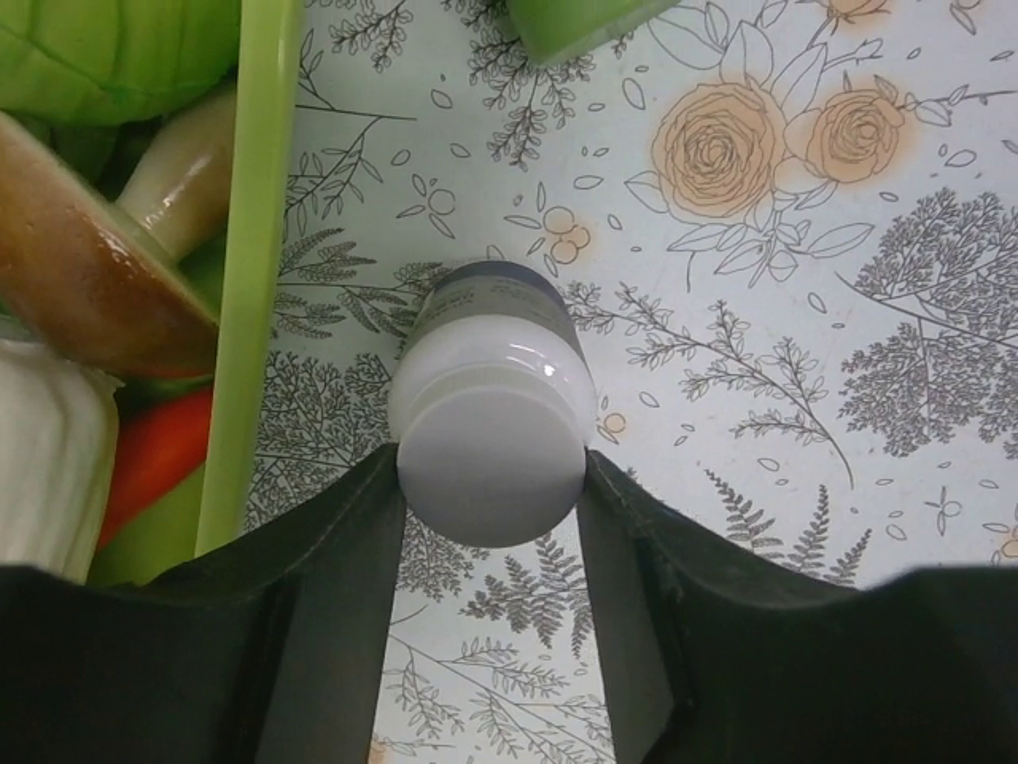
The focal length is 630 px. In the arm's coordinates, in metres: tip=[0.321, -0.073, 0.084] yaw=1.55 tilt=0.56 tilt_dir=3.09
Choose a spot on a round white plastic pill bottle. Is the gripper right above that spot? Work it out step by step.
Round white plastic pill bottle: pixel (493, 398)
Going straight down, the gripper lands at: (490, 463)
Gap right in the picture ≈ 0.001 m
Gap up in the picture ≈ 0.024 m
Picture right, in the arm's axes = (cos(yaw), sin(yaw)) = (cos(1.55), sin(1.55)) = (0.021, 1.000)
Picture up, in the arm's axes = (-sin(yaw), cos(yaw)) = (-1.000, 0.021)
Move = gap right * picture right + gap up * picture up = 0.001 * (0.021, 1.000) + 0.024 * (-1.000, 0.021) = (-0.024, 0.002) m
New position = tip + move = (0.321, -0.073) + (-0.024, 0.002) = (0.297, -0.071) m
Length of the move = sqrt((-0.024)^2 + 0.002^2) = 0.024 m
Lined up (within 0.02 m)? 0.024 >= 0.02, so no
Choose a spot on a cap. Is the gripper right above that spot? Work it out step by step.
Cap: pixel (493, 454)
Going straight down, the gripper lands at: (490, 463)
Gap right in the picture ≈ 0.001 m
Gap up in the picture ≈ 0.011 m
Picture right, in the arm's axes = (cos(yaw), sin(yaw)) = (cos(1.55), sin(1.55)) = (0.021, 1.000)
Picture up, in the arm's axes = (-sin(yaw), cos(yaw)) = (-1.000, 0.021)
Move = gap right * picture right + gap up * picture up = 0.001 * (0.021, 1.000) + 0.011 * (-1.000, 0.021) = (-0.011, 0.001) m
New position = tip + move = (0.321, -0.073) + (-0.011, 0.001) = (0.310, -0.072) m
Length of the move = sqrt((-0.011)^2 + 0.001^2) = 0.011 m
Lined up (within 0.02 m)? 0.011 < 0.02, so yes
